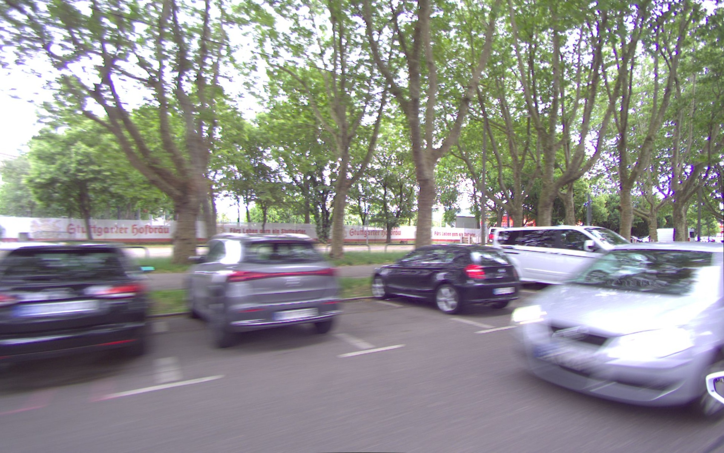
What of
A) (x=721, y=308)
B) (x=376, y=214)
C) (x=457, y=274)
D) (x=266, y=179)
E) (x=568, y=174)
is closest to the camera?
(x=721, y=308)

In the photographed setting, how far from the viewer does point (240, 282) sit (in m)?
4.91

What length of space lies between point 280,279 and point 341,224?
14385 millimetres

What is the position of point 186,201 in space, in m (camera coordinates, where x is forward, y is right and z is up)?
(15.61, -7.52, 1.14)

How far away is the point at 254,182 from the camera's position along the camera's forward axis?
3826cm

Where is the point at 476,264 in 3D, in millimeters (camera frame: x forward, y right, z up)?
(7455, 2234, -668)

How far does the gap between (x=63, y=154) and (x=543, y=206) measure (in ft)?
108

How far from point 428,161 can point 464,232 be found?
44011 mm

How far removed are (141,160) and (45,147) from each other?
21.6 metres

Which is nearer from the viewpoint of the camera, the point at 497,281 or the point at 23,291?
the point at 23,291

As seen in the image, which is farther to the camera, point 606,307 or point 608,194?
point 608,194

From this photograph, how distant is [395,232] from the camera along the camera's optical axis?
49536 millimetres

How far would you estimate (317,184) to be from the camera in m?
38.8

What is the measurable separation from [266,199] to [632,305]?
37180mm

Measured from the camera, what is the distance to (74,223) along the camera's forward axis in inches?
1272

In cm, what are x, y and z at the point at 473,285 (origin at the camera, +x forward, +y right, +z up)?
(746, 217, -109)

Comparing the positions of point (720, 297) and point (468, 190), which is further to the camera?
point (468, 190)

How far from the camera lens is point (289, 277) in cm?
516

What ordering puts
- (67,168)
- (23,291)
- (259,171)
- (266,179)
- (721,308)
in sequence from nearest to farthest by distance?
1. (721,308)
2. (23,291)
3. (67,168)
4. (266,179)
5. (259,171)

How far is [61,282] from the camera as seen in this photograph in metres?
3.82

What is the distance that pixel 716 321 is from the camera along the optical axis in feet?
10.9

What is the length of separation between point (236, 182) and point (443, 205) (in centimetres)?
3856

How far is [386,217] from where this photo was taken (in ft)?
147
